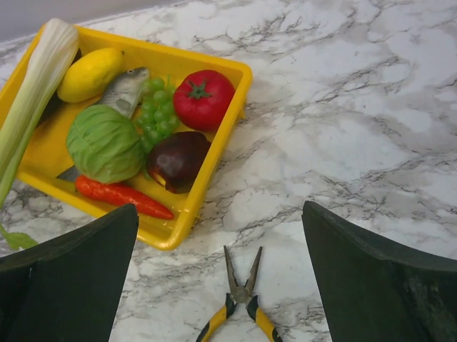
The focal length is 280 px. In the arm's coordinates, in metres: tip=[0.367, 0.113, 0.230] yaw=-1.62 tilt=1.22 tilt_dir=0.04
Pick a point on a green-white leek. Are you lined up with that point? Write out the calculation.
Green-white leek: pixel (54, 53)
Where the gripper would land, going straight down: (264, 244)
Offset right in the picture ≈ -0.274 m
Offset up in the picture ≈ 0.264 m
Picture right, in the arm's axes = (cos(yaw), sin(yaw)) = (cos(-1.62), sin(-1.62)) = (-0.049, -0.999)
Picture up, in the arm's axes = (-sin(yaw), cos(yaw)) = (0.999, -0.049)
Move = offset right × picture right + offset up × picture up = -0.274 × (-0.049, -0.999) + 0.264 × (0.999, -0.049) = (0.277, 0.261) m
New position = tip + move = (0.367, 0.113) + (0.277, 0.261) = (0.644, 0.374) m
Distance to move = √(0.277² + 0.261²) = 0.381 m
Lined up (within 0.02 m)? 0.381 ≥ 0.02, so no
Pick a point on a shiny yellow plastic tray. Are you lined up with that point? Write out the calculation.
Shiny yellow plastic tray: pixel (46, 158)
Where the gripper would land, going straight down: (264, 244)
Offset right in the picture ≈ -0.344 m
Offset up in the picture ≈ 0.143 m
Picture right, in the arm's axes = (cos(yaw), sin(yaw)) = (cos(-1.62), sin(-1.62)) = (-0.049, -0.999)
Picture up, in the arm's axes = (-sin(yaw), cos(yaw)) = (0.999, -0.049)
Move = offset right × picture right + offset up × picture up = -0.344 × (-0.049, -0.999) + 0.143 × (0.999, -0.049) = (0.160, 0.337) m
New position = tip + move = (0.367, 0.113) + (0.160, 0.337) = (0.527, 0.450) m
Distance to move = √(0.160² + 0.337²) = 0.373 m
Lined up (within 0.02 m)? 0.373 ≥ 0.02, so no
